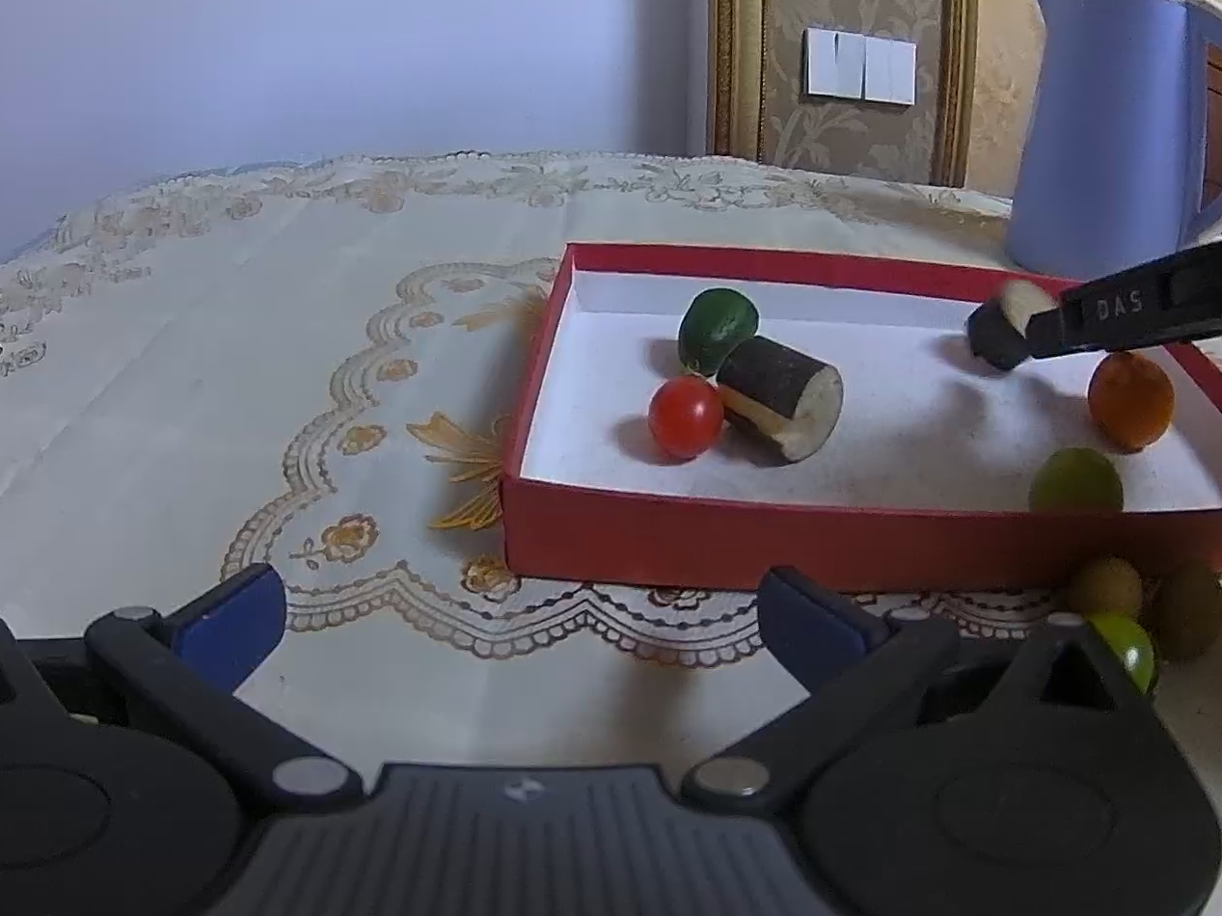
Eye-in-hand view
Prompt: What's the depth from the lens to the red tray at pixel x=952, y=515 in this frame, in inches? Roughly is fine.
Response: 6

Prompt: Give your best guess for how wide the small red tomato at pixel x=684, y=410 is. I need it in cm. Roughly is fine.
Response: 3

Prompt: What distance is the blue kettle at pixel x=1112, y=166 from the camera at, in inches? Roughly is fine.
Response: 13

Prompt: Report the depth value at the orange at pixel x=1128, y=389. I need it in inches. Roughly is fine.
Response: 9

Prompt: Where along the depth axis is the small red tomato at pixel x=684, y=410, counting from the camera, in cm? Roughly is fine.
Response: 23

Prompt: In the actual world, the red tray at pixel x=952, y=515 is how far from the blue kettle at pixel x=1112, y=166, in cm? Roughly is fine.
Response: 38

